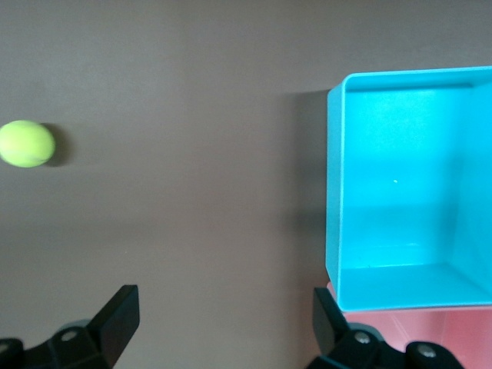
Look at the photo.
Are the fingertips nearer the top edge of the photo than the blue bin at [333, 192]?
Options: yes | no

no

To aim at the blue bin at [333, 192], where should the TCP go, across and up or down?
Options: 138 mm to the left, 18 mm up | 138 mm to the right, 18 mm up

138 mm to the right, 18 mm up

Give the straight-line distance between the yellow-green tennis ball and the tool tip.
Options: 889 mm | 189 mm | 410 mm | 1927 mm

410 mm

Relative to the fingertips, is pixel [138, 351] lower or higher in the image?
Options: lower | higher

lower

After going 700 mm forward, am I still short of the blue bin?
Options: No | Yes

No

